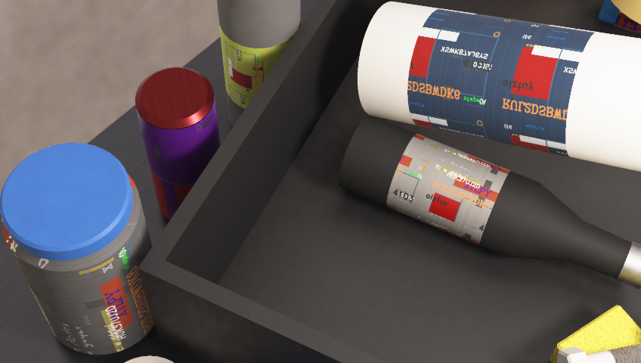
Can you tell me which is farther away, the jar near [80, 245] or the bottle near [478, 201]?
Answer:
It would be the bottle.
The spot at pixel [533, 252] or the spot at pixel [182, 61]: which one is farther away from the camera?
Answer:
The spot at pixel [182, 61] is further.
In this picture, how far from the camera is the spot at pixel [160, 138]?
Answer:
25.7in.
Find the depth of the spot at pixel [425, 120].
Answer:
The depth is 27.9in.
Quick one: depth of the can near [177, 131]?
Answer:
25.4in, roughly.
Work out how far the spot at pixel [606, 332] is from the camera's viewpoint.
Answer:
It's 26.4in away.
From where this photo was taken, how far away is the spot at pixel [442, 259]?
Answer:
Depth: 29.0in.
Depth estimate for the spot at pixel [636, 43], please.
Answer:
Around 25.3in.
